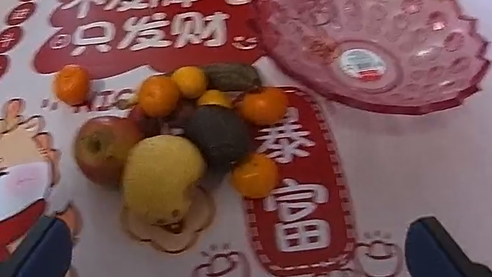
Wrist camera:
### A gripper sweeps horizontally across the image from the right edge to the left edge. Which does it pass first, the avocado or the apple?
the avocado

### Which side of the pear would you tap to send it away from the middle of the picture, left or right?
right

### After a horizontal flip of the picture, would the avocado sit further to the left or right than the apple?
left

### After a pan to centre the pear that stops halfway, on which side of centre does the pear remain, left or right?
left

